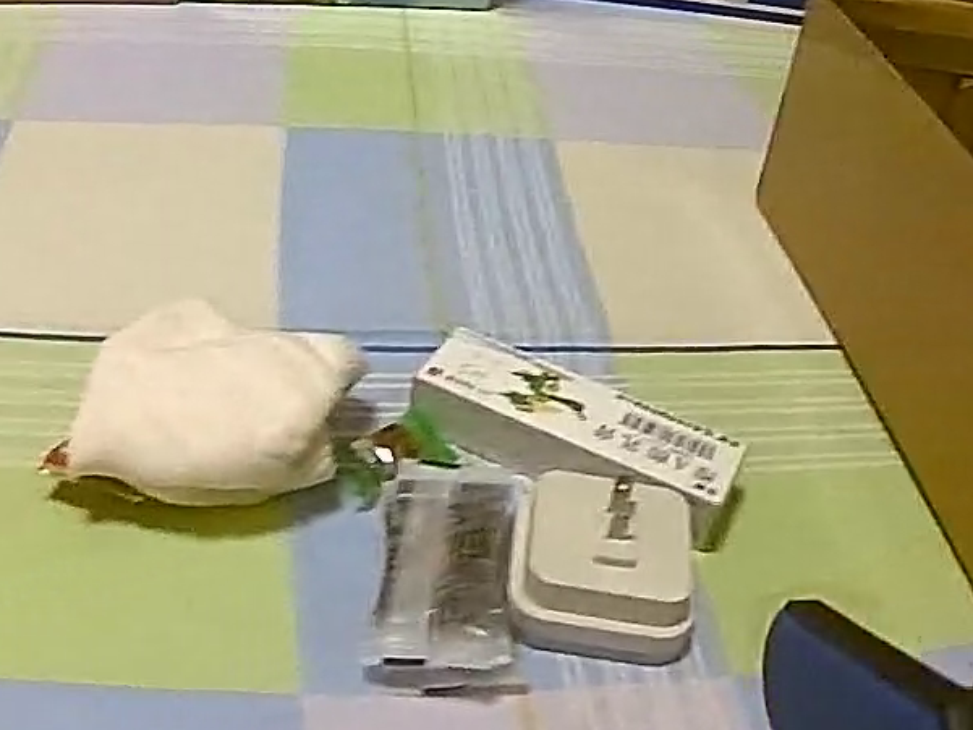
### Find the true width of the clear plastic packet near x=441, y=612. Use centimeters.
approx. 4.0 centimeters

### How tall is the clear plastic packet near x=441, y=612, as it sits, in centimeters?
approx. 2.5 centimeters

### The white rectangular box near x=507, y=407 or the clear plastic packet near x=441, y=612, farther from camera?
the white rectangular box

